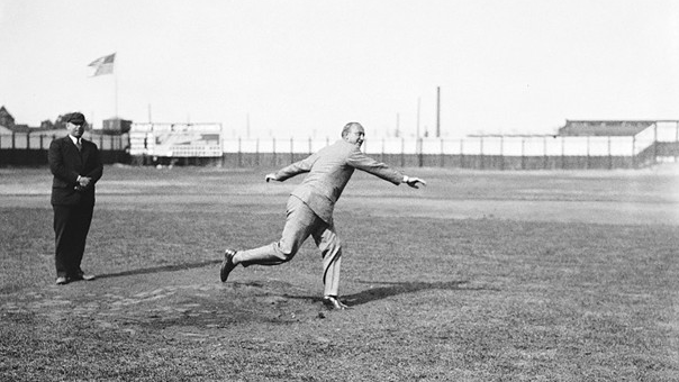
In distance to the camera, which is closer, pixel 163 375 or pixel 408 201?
pixel 163 375

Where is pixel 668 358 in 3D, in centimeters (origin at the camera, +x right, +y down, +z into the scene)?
(244, 124, 618)

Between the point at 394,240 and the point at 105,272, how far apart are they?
19.3ft

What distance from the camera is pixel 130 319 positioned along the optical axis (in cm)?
702

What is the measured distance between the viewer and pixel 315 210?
760 centimetres

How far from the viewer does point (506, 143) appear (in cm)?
6390

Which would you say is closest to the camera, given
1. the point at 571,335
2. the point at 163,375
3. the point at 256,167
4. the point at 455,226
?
the point at 163,375

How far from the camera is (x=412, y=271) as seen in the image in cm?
1076

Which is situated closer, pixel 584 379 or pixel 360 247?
pixel 584 379

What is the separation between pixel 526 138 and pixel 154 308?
58264 millimetres

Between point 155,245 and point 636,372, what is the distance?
888 cm

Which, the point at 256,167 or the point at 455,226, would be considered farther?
the point at 256,167

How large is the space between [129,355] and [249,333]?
1.19m

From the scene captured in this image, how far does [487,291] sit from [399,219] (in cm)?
978

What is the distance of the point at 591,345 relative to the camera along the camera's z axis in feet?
21.6

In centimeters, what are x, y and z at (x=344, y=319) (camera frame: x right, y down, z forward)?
(4, 114, 738)

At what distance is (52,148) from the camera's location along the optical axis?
9.02 meters

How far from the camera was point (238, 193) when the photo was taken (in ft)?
97.3

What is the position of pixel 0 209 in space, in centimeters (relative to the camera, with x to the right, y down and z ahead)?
(-815, 45, 2006)

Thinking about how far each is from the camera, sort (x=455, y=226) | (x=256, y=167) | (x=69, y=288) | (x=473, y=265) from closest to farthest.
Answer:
1. (x=69, y=288)
2. (x=473, y=265)
3. (x=455, y=226)
4. (x=256, y=167)

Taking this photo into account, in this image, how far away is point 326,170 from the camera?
7699mm

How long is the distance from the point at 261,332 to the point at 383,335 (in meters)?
0.99

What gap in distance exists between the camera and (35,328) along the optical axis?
6563 millimetres
